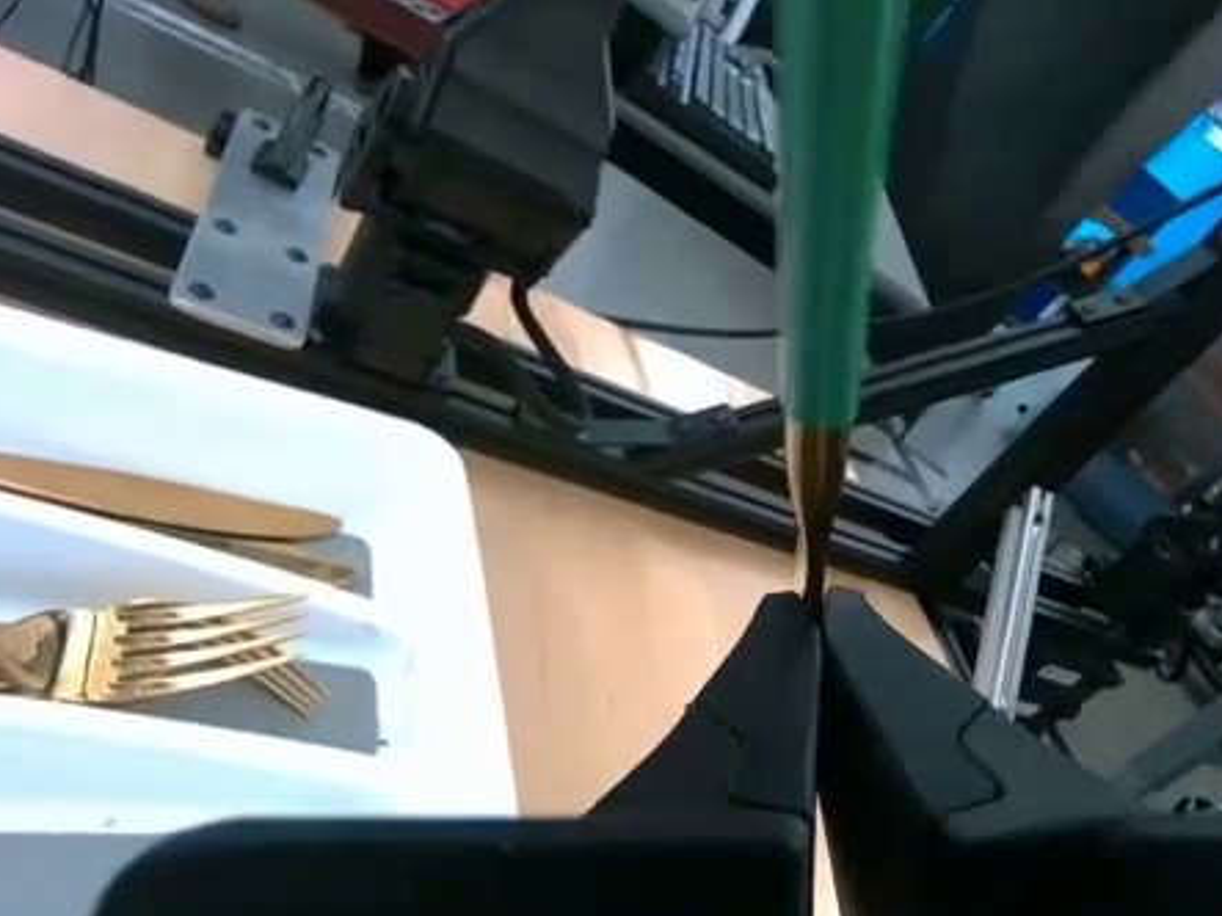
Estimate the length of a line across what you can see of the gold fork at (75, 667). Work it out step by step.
True span ≈ 2.4 cm
Edges: (74, 611), (77, 702)
Apparent span = √((77 - 74)² + (702 - 611)²) = 91 px
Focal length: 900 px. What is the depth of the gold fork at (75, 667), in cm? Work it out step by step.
Distance = focal length · true span / apparent span = 900 · 2.4 / 91 = 23.7 cm
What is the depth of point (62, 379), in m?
0.268
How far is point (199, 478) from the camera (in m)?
0.297
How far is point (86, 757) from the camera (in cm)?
21.7
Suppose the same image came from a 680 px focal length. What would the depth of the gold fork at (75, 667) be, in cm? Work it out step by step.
Distance = focal length · true span / apparent span = 680 · 2.4 / 91 = 17.9 cm
